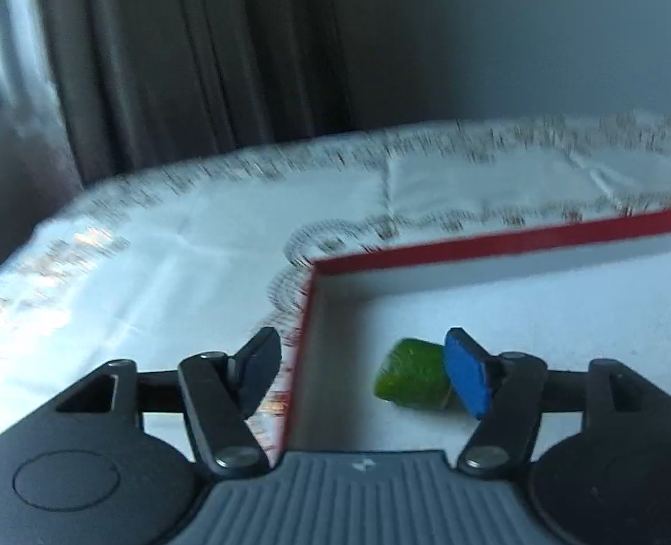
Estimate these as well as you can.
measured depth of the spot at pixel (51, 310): 12.9 inches
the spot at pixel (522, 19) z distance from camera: 33.8 inches
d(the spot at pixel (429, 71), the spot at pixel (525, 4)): 13.0 inches
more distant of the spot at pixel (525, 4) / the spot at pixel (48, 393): the spot at pixel (525, 4)
